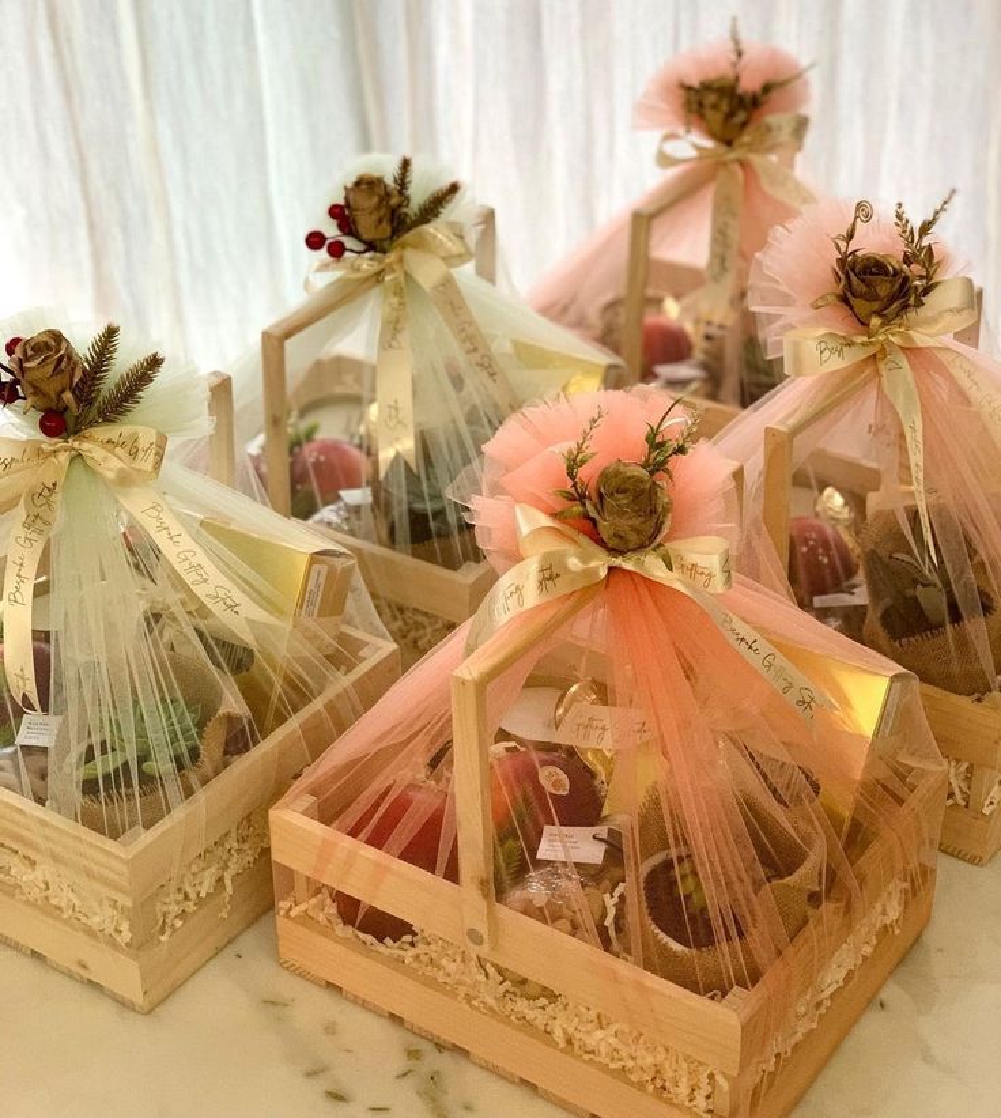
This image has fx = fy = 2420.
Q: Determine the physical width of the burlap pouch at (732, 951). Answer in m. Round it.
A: 0.1 metres
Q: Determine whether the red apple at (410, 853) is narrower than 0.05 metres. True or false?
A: False
